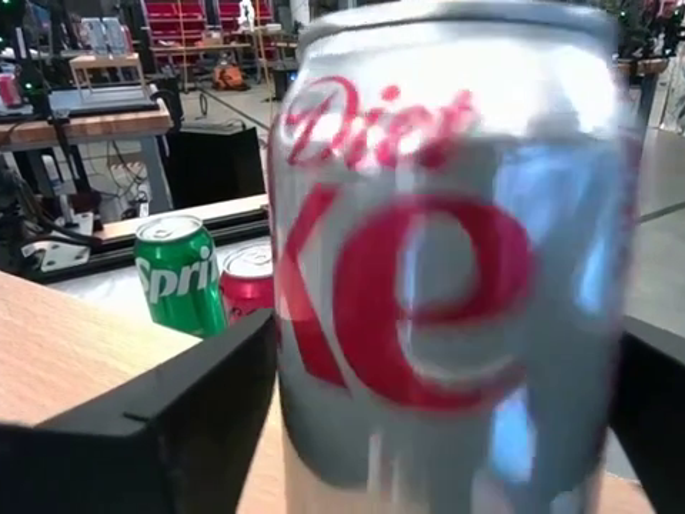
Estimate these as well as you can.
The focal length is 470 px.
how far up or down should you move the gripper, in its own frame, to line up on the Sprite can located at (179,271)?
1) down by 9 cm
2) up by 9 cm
1
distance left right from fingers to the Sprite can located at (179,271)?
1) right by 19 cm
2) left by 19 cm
2
